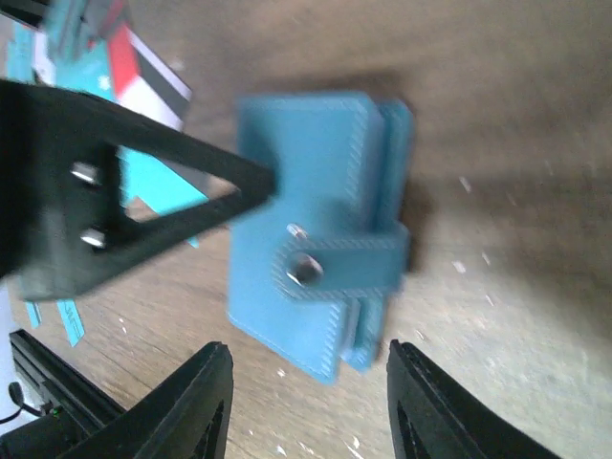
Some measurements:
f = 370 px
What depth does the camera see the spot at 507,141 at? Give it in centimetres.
Roughly 11.0 centimetres.
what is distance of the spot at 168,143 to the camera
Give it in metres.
It's 0.124 metres away.
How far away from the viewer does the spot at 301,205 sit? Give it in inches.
5.5 inches from the camera.
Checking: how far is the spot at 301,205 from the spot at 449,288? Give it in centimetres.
Around 6.0 centimetres, point to point.
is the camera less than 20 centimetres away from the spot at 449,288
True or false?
true
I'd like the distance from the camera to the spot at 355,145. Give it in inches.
Close to 4.8 inches.
